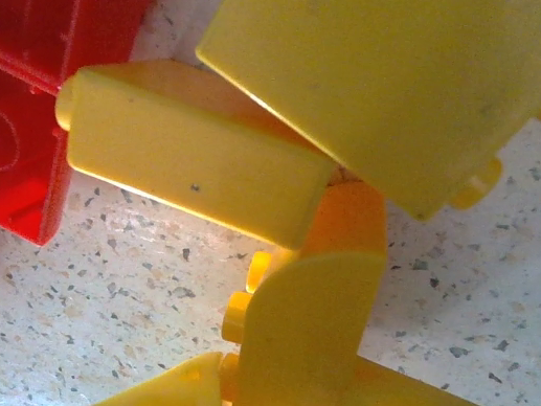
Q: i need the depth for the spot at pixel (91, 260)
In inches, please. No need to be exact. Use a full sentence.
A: Relative to the camera, the spot at pixel (91, 260) sits at a depth of 4 inches.
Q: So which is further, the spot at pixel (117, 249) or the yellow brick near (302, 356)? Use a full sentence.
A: Between the yellow brick near (302, 356) and the spot at pixel (117, 249), the one that lies farther from the camera is the spot at pixel (117, 249).
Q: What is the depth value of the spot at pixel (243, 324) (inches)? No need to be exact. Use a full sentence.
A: The spot at pixel (243, 324) has a depth from the camera of 3 inches.
